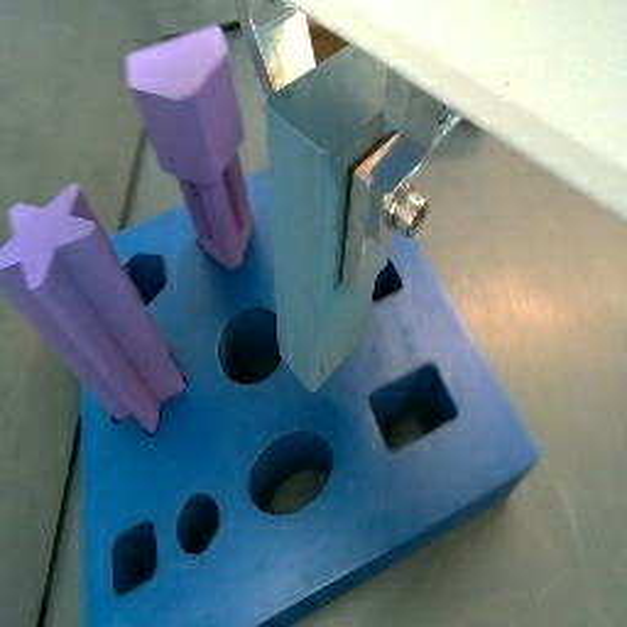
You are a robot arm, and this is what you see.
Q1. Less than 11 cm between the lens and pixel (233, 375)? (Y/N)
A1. N

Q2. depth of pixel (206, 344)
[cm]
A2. Around 24.4 cm.

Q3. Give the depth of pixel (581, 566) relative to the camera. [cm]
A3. I'd say 21.3 cm.

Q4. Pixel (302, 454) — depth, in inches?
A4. It's about 9.2 in away.

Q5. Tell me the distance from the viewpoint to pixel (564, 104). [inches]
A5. Depth: 2.5 in.

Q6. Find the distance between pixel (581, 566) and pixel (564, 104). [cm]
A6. It comes to 22.8 cm.

